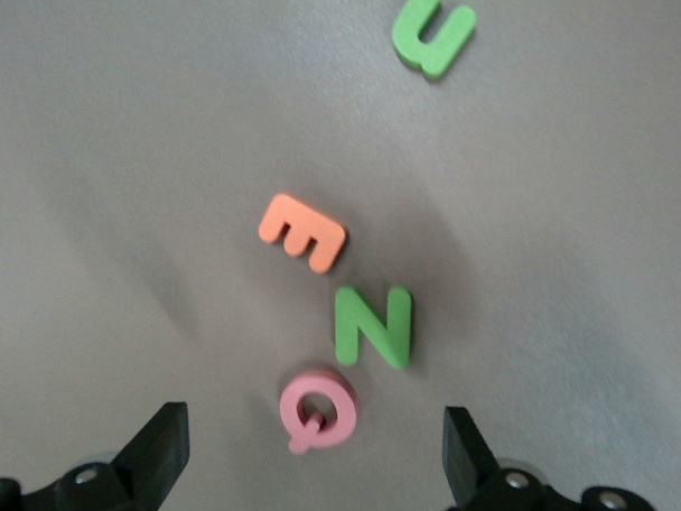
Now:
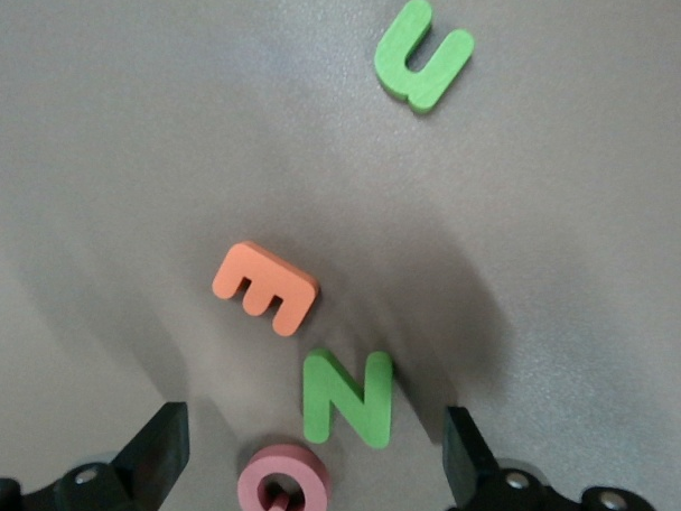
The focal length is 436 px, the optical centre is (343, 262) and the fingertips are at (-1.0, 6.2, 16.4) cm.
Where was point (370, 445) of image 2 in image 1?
[392, 365]
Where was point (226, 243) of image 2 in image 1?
[268, 195]
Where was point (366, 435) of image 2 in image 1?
[390, 357]
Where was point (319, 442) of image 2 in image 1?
[349, 364]
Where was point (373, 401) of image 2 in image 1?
[395, 328]
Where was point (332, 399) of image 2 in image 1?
[359, 326]
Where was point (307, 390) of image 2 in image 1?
[338, 320]
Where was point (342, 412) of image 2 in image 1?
[368, 338]
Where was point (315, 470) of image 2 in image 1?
[346, 389]
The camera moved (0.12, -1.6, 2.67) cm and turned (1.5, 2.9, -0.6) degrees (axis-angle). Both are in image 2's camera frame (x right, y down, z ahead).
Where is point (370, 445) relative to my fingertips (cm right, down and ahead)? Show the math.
Match in image 1: (392, 365)
Lens distortion: small
Corrected for the turn = (392, 365) rotated by (-1.5, -2.9, 0.6) degrees = (369, 377)
Shift in y = 377 − 445 = -68 px
Pixels from centre = 377 − 262 = 115 px
Depth = (focal length × move down − pixels from centre × move ahead) ÷ shift = (436 × (-1.6) − 115 × 2.67) ÷ (-68) = (-697.6 − 307.05) ÷ (-68) = -1004.65 ÷ (-68) = 14.8 cm
Right of the camera = (x − centre x) × depth ÷ focal length = (370 − 343) × 14.8 ÷ 436 = 0.9 cm
Down from the camera = (y − centre y) × depth ÷ focal length = (445 − 262) × 14.8 ÷ 436 = 6.2 cm
From the fingertips = (right, down, depth) − fingertips = (0.9, 6.2, 14.8) − (-1.0, 6.2, 16.4) = (1.9, 0.0, -1.6) cm
Between the fingers? yes
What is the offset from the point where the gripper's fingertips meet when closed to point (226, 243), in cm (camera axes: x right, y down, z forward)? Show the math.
Match in image 1: (268, 195)
Lens distortion: small
Corrected for the turn = (268, 195) rotated by (-1.5, -2.9, 0.6) degrees = (246, 205)
Shift in y = 205 − 243 = -38 px
Pixels from centre = 205 − 262 = -57 px
Depth = (focal length × move down − pixels from centre × move ahead) ÷ shift = (436 × (-1.6) − (-57) × 2.67) ÷ (-38) = (-697.6 − (-152.19)) ÷ (-38) = -545.41 ÷ (-38) = 14.4 cm
Right of the camera = (x − centre x) × depth ÷ focal length = (226 − 343) × 14.4 ÷ 436 = -3.9 cm
Down from the camera = (y − centre y) × depth ÷ focal length = (243 − 262) × 14.4 ÷ 436 = -0.6 cm
From the fingertips = (right, down, depth) − fingertips = (-3.9, -0.6, 14.4) − (-1.0, 6.2, 16.4) = (-2.9, -6.8, -2.0) cm
Between the fingers? no
